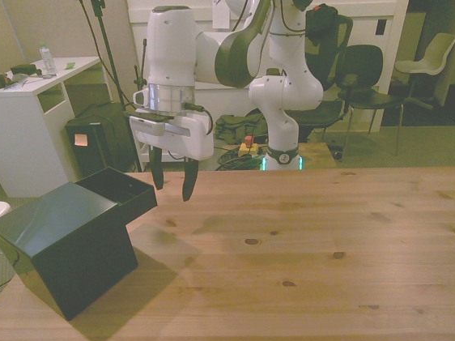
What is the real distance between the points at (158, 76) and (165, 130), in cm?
9.9
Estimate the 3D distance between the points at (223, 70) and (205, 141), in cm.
13.6
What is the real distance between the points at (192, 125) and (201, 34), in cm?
18.5
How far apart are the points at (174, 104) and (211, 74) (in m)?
0.098
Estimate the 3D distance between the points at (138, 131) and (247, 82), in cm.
24.7
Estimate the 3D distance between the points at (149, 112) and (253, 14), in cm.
27.6
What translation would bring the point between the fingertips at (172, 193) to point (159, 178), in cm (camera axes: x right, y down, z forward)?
-3.2, -3.2, 1.2
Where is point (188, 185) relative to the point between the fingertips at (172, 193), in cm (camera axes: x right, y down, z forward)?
4.0, -1.4, -4.5
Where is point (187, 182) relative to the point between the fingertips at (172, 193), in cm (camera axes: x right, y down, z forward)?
3.9, -2.0, -5.1
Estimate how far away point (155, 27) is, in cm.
52.1
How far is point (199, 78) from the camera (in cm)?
62.3
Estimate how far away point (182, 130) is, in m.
0.580
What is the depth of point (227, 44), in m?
0.558
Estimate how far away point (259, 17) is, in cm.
60.4
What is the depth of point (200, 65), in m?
0.595
